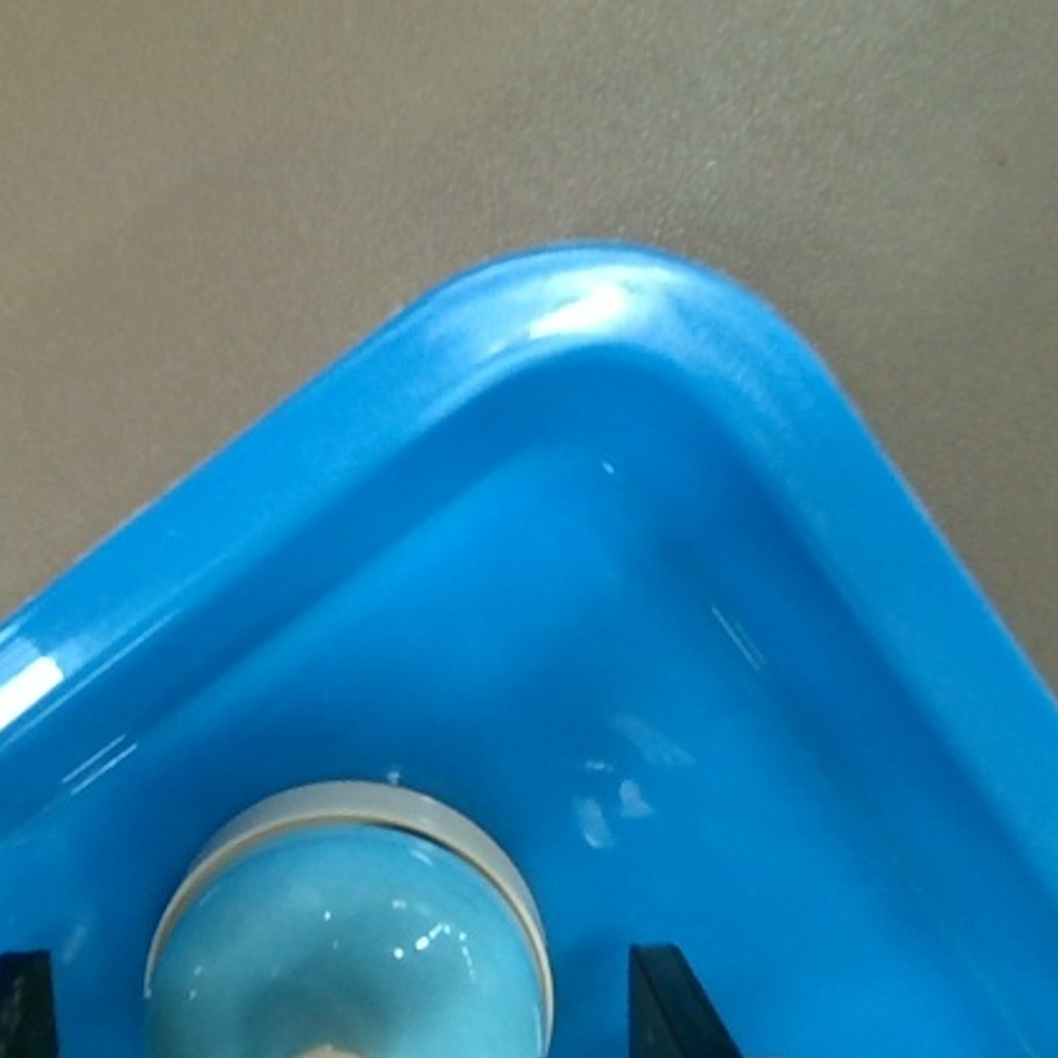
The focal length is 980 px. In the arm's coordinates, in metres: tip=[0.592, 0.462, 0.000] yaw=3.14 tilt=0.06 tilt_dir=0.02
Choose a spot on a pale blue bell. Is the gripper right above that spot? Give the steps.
Pale blue bell: pixel (347, 998)
Where the gripper would land: (340, 965)
Error right in the picture ≈ 0.006 m
Error up in the picture ≈ 0.013 m (measured parallel to the ground, though from here the point appears below the landing spot)
Picture right, in the arm's axes = (cos(yaw), sin(yaw)) = (cos(3.14), sin(3.14)) = (-1.000, 0.002)
Picture up, in the arm's axes = (-sin(yaw), cos(yaw)) = (-0.002, -1.000)
Move = error right × picture right + error up × picture up = 0.006 × (-1.000, 0.002) + 0.013 × (-0.002, -1.000) = (-0.006, -0.013) m
Target = tip + move = (0.592, 0.462) + (-0.006, -0.013) = (0.586, 0.449) m
Length of the move = √((-0.006)² + (-0.013)²) = 0.014 m
Lined up (within 0.02 m)? 0.014 < 0.02, so yes
